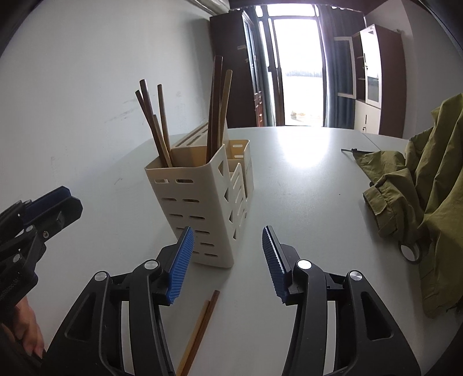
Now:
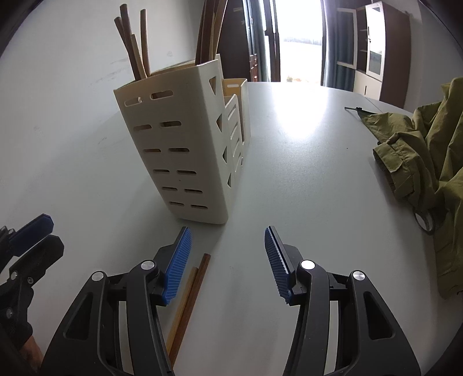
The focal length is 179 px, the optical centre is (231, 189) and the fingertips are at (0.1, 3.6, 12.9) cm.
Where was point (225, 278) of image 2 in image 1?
[231, 309]
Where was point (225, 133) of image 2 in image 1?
[231, 201]
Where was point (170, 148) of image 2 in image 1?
[190, 216]
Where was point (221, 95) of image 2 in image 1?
[227, 172]
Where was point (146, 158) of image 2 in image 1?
[171, 219]
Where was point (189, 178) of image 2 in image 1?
[204, 236]
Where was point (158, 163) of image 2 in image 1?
[180, 223]
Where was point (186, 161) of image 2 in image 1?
[202, 225]
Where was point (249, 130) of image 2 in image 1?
[252, 184]
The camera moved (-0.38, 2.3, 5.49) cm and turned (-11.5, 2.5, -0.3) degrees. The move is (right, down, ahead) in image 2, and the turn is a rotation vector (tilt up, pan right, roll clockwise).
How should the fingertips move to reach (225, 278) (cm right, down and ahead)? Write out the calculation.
Same point in image 1: (231, 309)
Lens distortion: too large to triangulate
Estimated depth ~ 15.8 cm
Right of the camera ~ -0.5 cm
Down from the camera ~ 8.7 cm
From the fingertips = (right, down, depth) - fingertips = (-0.5, 8.7, 15.8) - (0.1, 3.6, 12.9) = (-0.6, 5.1, 2.9) cm
Between the fingers? no
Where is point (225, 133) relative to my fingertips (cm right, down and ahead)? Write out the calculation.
Same point in image 1: (231, 201)
Lens distortion: small
Without the rotation = (231, 201) rotated by (11.5, -2.5, 0.3) degrees = (223, 165)
Parallax in y = 165 - 133 = 32 px
Pixels from centre = 165 - 189 = -24 px
Depth = (focal length * move down - pixels from centre * move ahead) / parallax = (179 * 2.3 - (-24) * 5.49) / 32 = (411.7 - (-131.76)) / 32 = 543.46 / 32 = 17.0 cm
Right of the camera ~ -0.6 cm
Down from the camera ~ -5.5 cm
From the fingertips = (right, down, depth) - fingertips = (-0.6, -5.5, 17.0) - (0.1, 3.6, 12.9) = (-0.7, -9.1, 4.1) cm
Between the fingers? no
